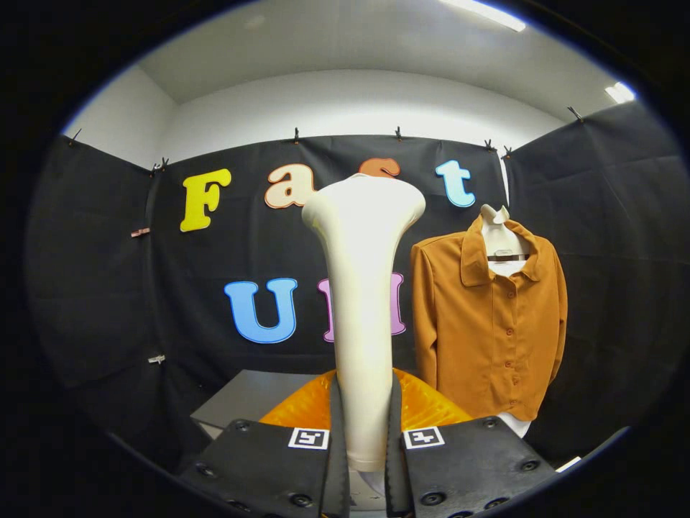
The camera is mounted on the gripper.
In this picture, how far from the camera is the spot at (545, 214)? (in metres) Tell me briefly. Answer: 0.803 metres or so.
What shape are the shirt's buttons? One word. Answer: Round
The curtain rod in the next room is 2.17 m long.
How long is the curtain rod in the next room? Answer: 2.17 m
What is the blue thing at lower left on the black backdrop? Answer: It is a large letter U.
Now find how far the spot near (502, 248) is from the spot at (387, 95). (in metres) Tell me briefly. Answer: Around 1.248 metres.
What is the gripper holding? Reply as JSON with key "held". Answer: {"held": "long white object with a wide, flared top"}
